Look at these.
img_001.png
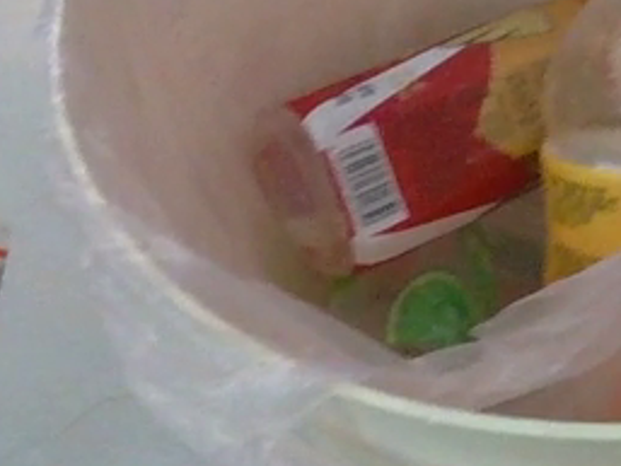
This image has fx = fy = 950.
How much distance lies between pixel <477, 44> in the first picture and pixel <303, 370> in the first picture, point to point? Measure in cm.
Somewhere around 19.5 cm.
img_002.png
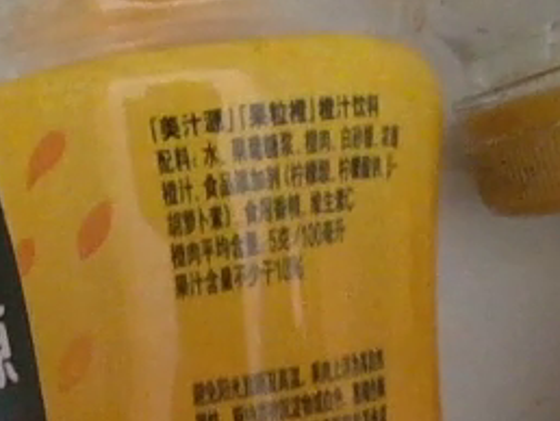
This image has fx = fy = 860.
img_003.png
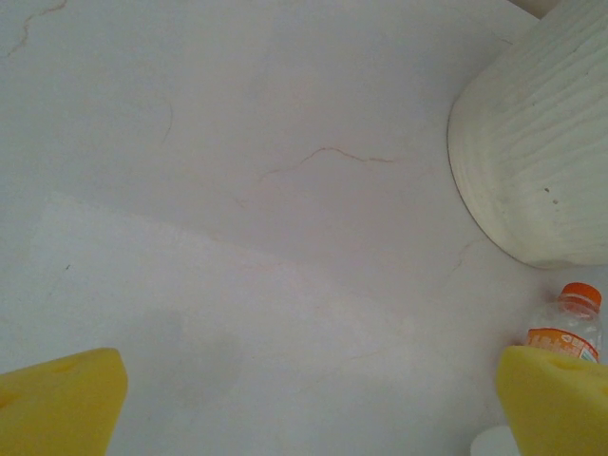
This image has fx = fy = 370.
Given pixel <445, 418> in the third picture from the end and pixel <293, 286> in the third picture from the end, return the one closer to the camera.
Pixel <445, 418> in the third picture from the end is in front.
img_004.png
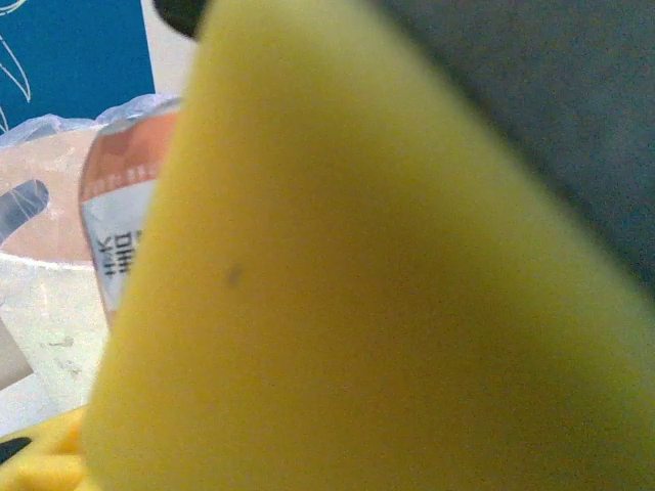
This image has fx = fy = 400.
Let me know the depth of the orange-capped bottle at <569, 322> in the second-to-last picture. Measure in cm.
Looks like 30.6 cm.
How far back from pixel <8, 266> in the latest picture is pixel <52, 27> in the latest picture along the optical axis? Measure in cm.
20.8 cm, approximately.
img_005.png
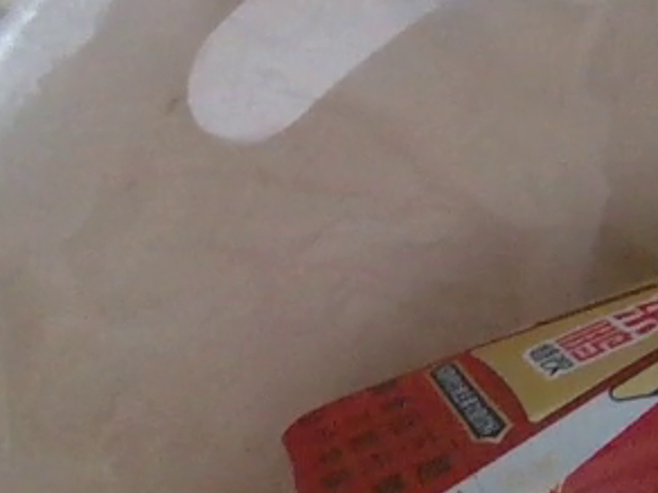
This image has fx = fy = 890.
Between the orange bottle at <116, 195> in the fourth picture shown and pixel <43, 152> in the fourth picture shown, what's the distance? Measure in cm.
~34.0 cm
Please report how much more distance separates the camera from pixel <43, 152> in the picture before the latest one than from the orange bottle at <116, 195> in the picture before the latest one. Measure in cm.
26.8 cm more distance.
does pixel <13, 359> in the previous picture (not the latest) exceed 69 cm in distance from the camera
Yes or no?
No
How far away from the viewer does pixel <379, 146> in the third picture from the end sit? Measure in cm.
Roughly 33.0 cm.
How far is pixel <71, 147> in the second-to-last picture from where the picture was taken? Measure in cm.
It's about 32.8 cm away.
